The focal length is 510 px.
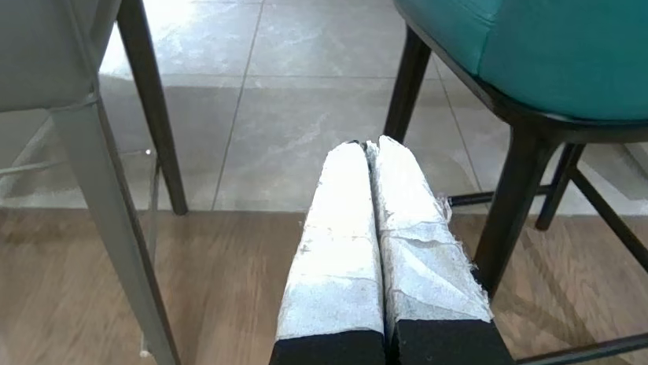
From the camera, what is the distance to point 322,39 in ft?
5.595

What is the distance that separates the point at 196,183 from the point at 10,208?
0.391m

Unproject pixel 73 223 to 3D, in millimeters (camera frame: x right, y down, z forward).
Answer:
(-514, 85, 1044)

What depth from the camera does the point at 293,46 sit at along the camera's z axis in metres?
1.663

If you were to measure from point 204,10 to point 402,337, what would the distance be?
1.957 meters

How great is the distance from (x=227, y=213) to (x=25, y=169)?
1.291ft

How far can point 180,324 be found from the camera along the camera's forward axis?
875 millimetres

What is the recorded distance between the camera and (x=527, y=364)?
0.675 metres

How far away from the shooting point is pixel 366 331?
81mm

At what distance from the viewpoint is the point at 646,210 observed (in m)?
1.103

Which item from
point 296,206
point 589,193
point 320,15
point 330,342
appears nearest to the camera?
point 330,342

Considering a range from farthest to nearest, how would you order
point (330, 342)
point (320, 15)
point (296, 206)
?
point (320, 15)
point (296, 206)
point (330, 342)

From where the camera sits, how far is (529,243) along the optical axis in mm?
1028

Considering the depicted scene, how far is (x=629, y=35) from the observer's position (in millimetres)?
348

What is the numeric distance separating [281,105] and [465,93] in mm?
532

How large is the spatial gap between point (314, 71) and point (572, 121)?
1184 mm

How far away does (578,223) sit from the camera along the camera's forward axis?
3.493ft

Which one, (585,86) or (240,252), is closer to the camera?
(585,86)

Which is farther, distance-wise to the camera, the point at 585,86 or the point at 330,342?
the point at 585,86

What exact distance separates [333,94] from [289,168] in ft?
1.151

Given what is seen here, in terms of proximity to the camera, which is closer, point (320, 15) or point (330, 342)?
point (330, 342)

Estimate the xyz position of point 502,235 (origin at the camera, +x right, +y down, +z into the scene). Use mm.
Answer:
(182, 54, 518)

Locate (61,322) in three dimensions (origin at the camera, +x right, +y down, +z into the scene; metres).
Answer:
(-0.452, 0.241, 0.873)
